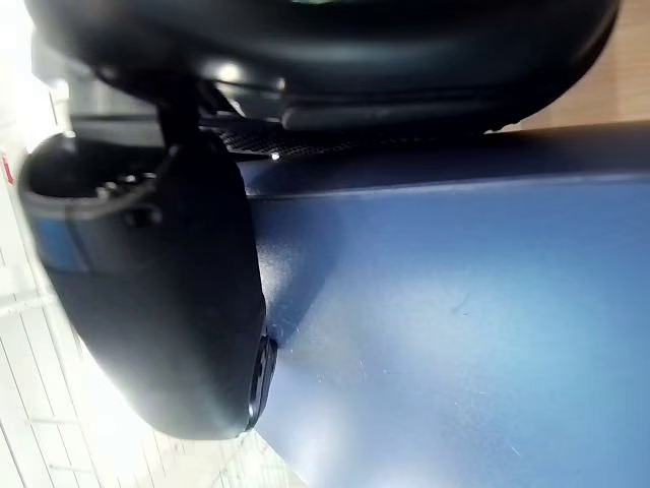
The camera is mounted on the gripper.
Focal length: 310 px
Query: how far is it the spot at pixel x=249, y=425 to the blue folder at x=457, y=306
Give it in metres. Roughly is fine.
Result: 0.06m
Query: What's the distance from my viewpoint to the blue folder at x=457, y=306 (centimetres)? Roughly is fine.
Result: 6cm
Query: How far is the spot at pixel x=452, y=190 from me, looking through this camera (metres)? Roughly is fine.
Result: 0.05m
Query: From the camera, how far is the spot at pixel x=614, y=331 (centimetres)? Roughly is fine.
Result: 5cm
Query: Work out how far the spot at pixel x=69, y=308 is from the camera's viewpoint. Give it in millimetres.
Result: 47mm
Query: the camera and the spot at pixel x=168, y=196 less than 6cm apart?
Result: yes
